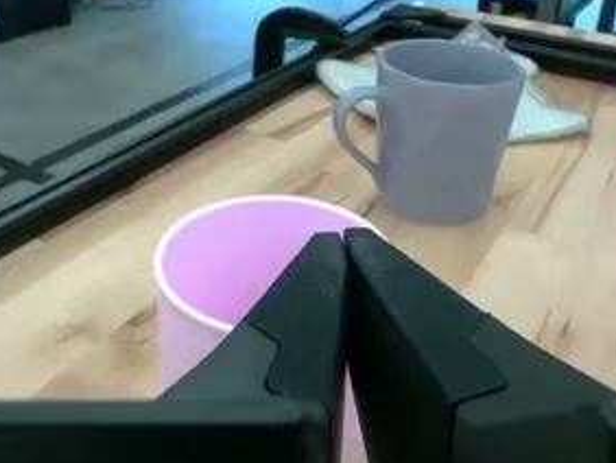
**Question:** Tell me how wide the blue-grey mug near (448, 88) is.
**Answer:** 0.102 m.

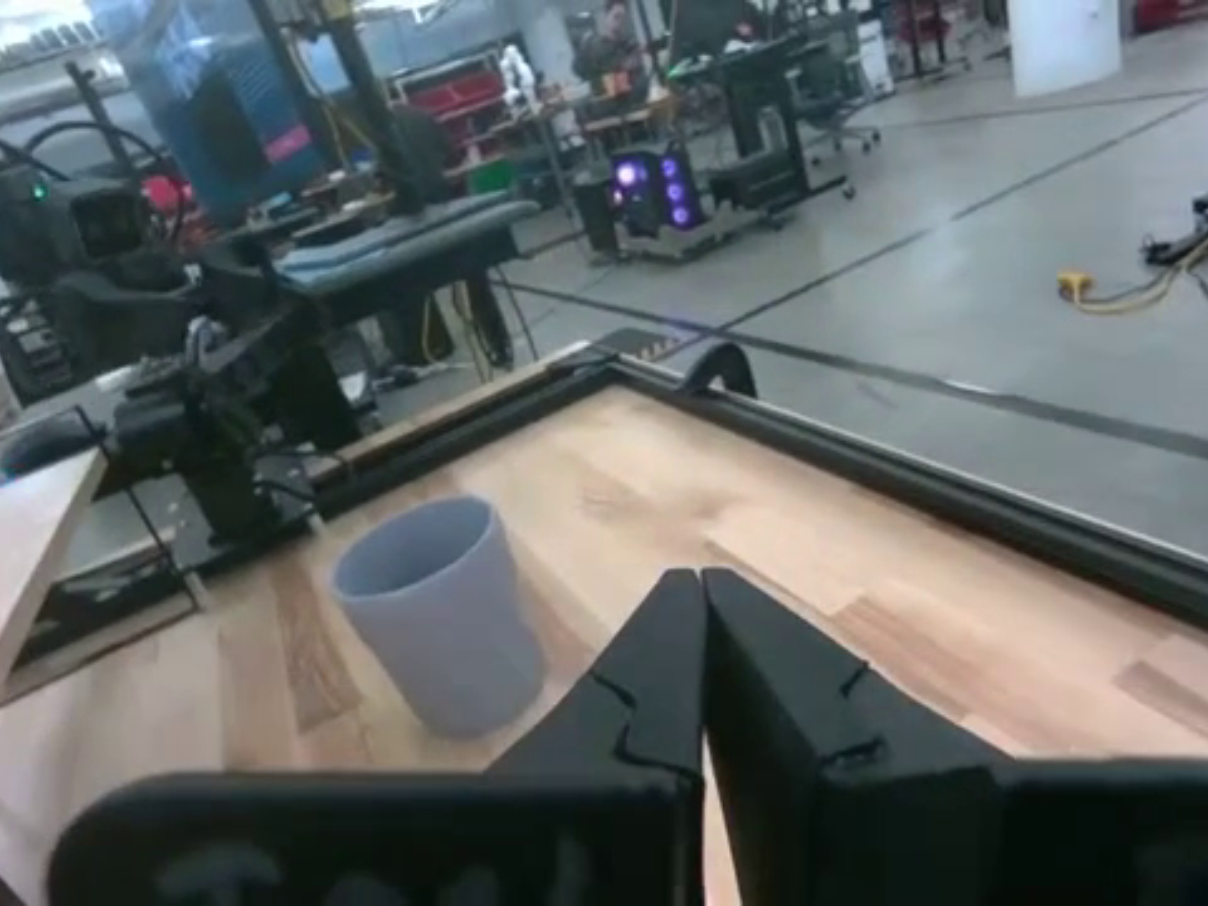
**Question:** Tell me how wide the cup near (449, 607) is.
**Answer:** 0.072 m.

